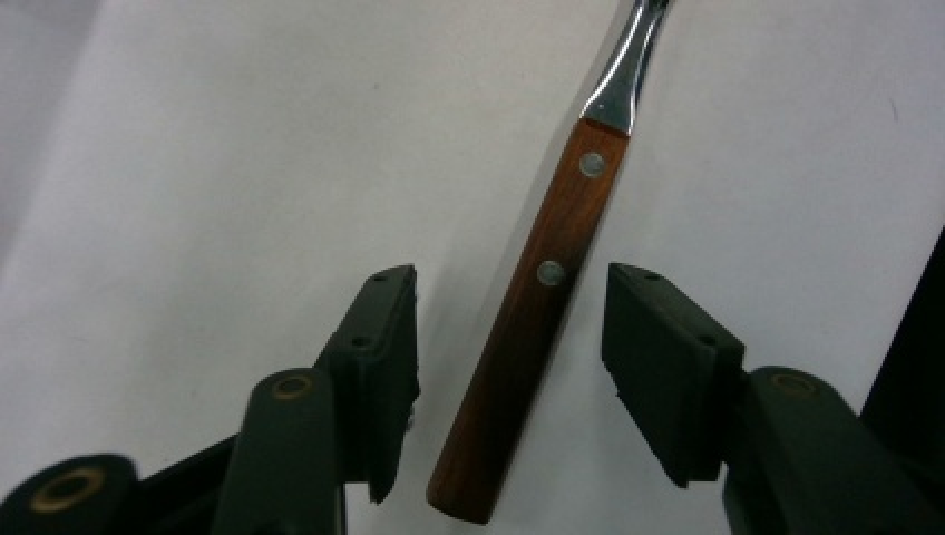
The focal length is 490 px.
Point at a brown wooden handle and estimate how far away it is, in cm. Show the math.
Pixel: (478, 453)
Edge pixels: (499, 310), (555, 331)
Apparent span = √((555 − 499)² + (331 − 310)²) = 60 px
Physical span ≈ 1.4 cm
Distance from the camera = focal length × physical span ÷ apparent span = 490 × 1.4 ÷ 60 = 11.4 cm
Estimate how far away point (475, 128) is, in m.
0.123
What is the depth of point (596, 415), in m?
0.121
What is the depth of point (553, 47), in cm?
12.2
